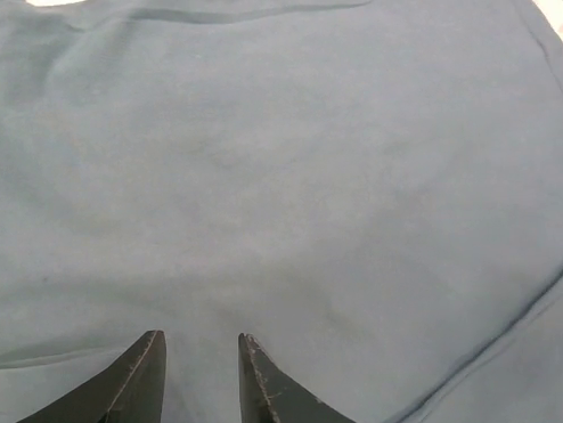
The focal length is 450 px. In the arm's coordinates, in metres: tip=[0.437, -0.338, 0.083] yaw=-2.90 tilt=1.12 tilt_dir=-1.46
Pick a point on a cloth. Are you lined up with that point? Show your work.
Cloth: at (335, 176)
Where the gripper would land if lowered straight down: (167, 354)
Offset right in the picture: about 0.097 m
Offset up in the picture: about 0.106 m
Picture right, in the arm's axes = (cos(yaw), sin(yaw)) = (cos(-2.90), sin(-2.90)) = (-0.971, -0.239)
Picture up, in the arm's axes = (-sin(yaw), cos(yaw)) = (0.239, -0.971)
Move = offset right * picture right + offset up * picture up = 0.097 * (-0.971, -0.239) + 0.106 * (0.239, -0.971) = (-0.069, -0.126) m
New position = tip + move = (0.437, -0.338) + (-0.069, -0.126) = (0.368, -0.464) m
Distance to move = sqrt((-0.069)^2 + (-0.126)^2) = 0.144 m
Lined up (within 0.02 m)? 0.144 >= 0.02, so no
